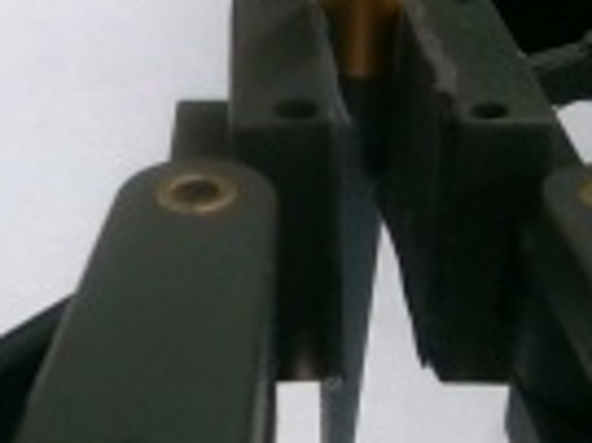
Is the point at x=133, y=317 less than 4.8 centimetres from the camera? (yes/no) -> No
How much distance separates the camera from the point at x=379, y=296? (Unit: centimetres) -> The camera is 34.5 centimetres from the point at x=379, y=296.
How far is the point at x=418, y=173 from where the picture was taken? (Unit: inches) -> It's about 3.6 inches away.
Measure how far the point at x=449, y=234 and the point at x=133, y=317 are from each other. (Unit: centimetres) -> Looks like 3.3 centimetres.
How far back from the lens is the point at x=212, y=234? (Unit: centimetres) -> 7.3 centimetres.
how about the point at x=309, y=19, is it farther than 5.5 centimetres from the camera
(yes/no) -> Yes
